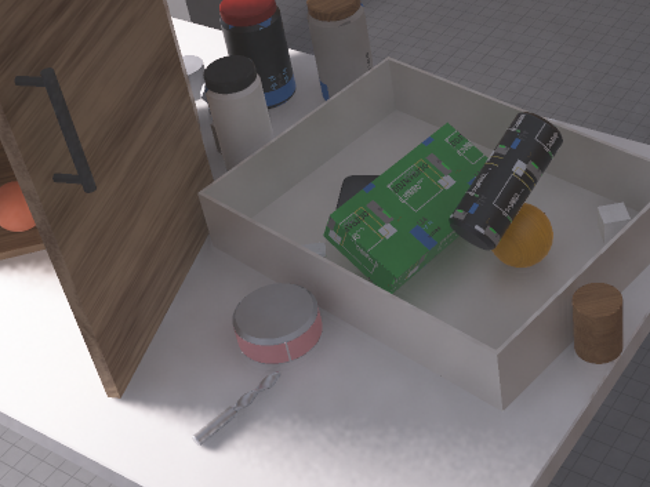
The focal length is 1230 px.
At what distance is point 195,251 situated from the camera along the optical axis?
132.9 cm

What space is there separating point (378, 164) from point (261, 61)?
0.662 ft

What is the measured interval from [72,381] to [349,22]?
0.52 metres

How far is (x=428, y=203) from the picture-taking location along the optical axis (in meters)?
1.25

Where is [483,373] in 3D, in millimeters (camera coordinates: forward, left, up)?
(1090, -141, -116)

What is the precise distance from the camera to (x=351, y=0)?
4.665ft

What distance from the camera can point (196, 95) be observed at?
1564 millimetres

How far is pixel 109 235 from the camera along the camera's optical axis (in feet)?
3.77

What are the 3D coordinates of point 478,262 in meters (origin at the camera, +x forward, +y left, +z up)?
(1.253, -0.157, -0.020)

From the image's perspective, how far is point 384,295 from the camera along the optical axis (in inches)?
44.81

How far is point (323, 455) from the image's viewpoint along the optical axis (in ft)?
3.62

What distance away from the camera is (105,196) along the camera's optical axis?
1.14 metres

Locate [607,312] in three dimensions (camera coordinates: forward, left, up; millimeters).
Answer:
(1089, -253, -62)

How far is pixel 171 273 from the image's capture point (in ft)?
4.19
